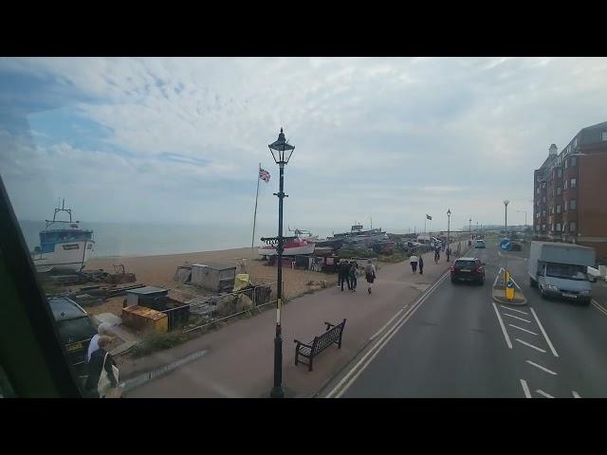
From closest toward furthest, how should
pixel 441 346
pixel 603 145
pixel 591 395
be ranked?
pixel 591 395
pixel 441 346
pixel 603 145

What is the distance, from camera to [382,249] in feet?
138

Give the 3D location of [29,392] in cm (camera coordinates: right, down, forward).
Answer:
(-198, 120, 238)

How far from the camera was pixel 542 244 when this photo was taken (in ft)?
55.8

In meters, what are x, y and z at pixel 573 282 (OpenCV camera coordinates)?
(12.83, 2.64, 15.63)

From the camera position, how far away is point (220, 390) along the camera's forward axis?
6.74 m

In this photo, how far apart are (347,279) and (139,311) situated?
35.6 feet

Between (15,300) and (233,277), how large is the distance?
53.8ft

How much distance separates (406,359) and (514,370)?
2.49 meters

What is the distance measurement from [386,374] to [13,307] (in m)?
7.35

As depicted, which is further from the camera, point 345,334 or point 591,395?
point 345,334

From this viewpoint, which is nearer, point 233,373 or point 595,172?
point 233,373

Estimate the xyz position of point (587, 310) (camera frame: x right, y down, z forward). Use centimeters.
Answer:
(1264, 369, 1463)

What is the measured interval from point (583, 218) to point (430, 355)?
37.0 metres

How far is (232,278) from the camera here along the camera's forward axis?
1844cm

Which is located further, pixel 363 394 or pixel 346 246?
pixel 346 246

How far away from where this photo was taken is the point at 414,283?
834 inches

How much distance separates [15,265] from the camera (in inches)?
91.8

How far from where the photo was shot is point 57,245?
67.6 ft

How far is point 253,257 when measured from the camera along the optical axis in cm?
4269

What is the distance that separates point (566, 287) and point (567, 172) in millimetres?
33881

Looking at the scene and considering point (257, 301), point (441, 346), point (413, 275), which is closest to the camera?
point (441, 346)

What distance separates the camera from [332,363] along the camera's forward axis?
8438 mm
